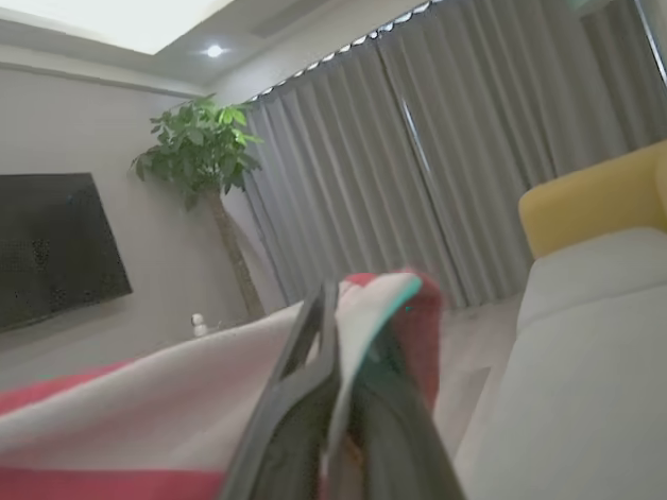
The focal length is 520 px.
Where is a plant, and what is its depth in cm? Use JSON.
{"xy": [198, 158], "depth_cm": 326.2}
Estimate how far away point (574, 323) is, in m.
1.222
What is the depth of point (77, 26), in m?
2.905
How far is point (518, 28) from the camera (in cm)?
326.2
